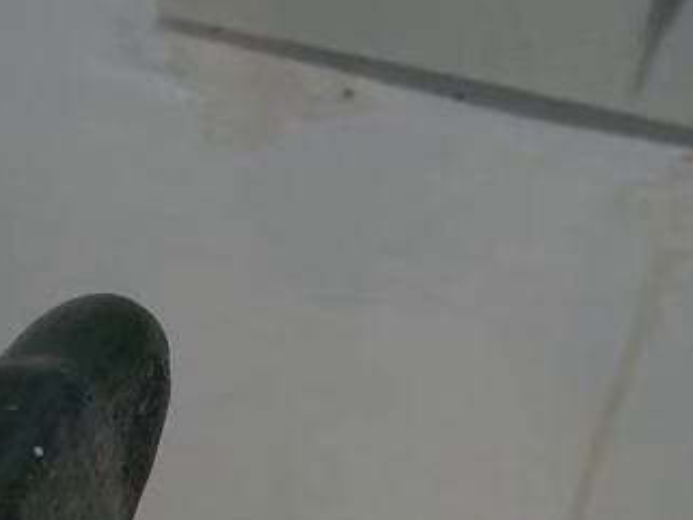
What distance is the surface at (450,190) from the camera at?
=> About 433 millimeters from the camera.
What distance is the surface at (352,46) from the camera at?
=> About 403 millimeters from the camera.
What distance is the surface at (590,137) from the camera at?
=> About 418 millimeters from the camera.
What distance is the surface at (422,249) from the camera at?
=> About 446 millimeters from the camera.
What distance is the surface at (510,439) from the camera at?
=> About 493 millimeters from the camera.
